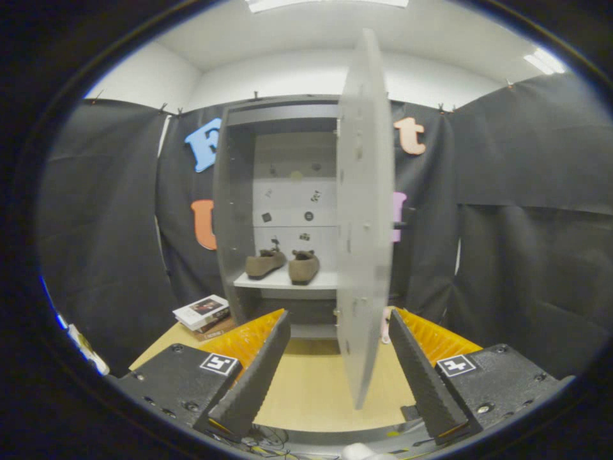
lens-to-grey shoe cabinet located at (236, 211) distance = 67.8 centimeters
camera range to the white shelf located at (281, 282) = 61.8 centimeters
shallower of the spot at (225, 233) and the spot at (432, 167) = The spot at (225, 233)
